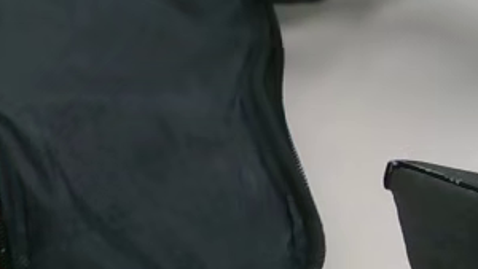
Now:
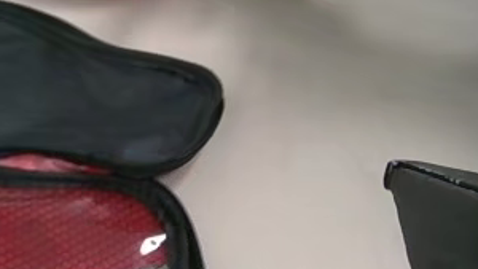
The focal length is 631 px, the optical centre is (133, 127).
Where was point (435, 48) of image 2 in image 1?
out of view
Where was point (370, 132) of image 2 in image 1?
out of view
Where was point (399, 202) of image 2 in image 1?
on the gripper
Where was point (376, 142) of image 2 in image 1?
out of view
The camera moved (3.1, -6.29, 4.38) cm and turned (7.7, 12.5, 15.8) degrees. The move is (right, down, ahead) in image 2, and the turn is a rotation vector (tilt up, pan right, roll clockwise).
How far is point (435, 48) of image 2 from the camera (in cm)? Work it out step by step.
In image 1: out of view, so can't triangulate
Estimated depth ≈ 37.3 cm
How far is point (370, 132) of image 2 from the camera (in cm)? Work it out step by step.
In image 1: out of view, so can't triangulate
Estimated depth ≈ 32.5 cm
